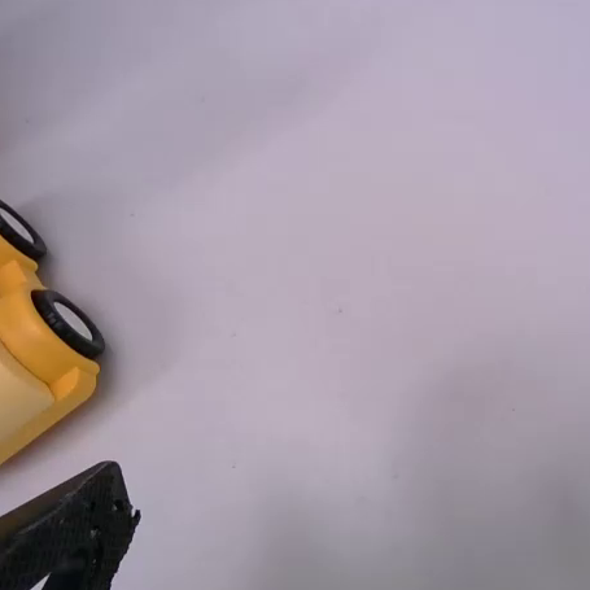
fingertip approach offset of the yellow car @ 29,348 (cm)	5.3
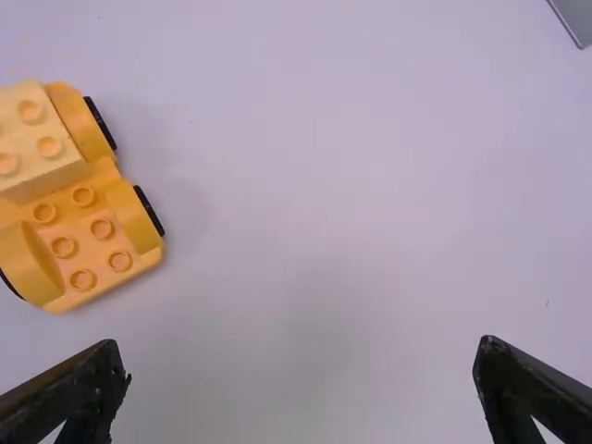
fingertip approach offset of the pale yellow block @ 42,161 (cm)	6.4
